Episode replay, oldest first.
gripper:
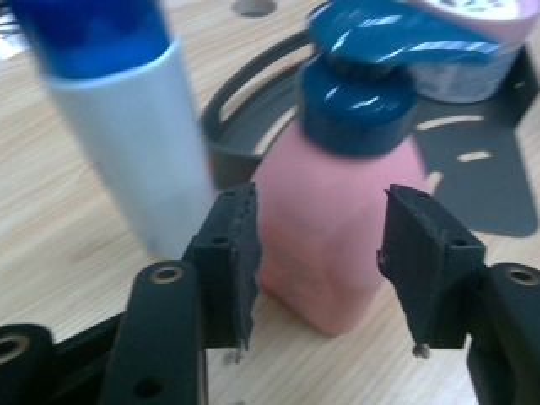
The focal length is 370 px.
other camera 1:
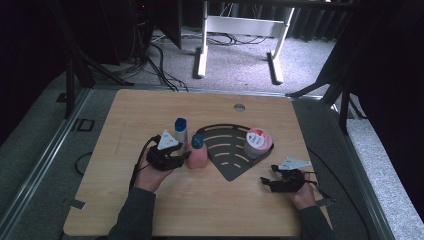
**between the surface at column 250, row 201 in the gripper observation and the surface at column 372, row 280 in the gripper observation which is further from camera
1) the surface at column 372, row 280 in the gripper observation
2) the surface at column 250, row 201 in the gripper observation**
1

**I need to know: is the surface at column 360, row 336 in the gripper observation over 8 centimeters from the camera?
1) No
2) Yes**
2

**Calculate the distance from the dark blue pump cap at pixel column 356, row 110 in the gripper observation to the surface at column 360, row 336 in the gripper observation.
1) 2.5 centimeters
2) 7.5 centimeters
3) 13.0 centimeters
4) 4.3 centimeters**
3

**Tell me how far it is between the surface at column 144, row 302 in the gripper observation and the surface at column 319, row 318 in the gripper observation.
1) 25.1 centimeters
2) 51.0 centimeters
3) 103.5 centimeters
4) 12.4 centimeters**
4

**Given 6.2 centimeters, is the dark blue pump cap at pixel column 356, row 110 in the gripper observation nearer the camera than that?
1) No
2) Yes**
1

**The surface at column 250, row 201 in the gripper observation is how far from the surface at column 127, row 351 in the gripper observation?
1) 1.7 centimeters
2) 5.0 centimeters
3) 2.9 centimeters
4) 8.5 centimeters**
2

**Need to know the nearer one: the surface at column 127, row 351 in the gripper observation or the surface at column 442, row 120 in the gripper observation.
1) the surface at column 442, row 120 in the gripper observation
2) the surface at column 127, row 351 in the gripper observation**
2

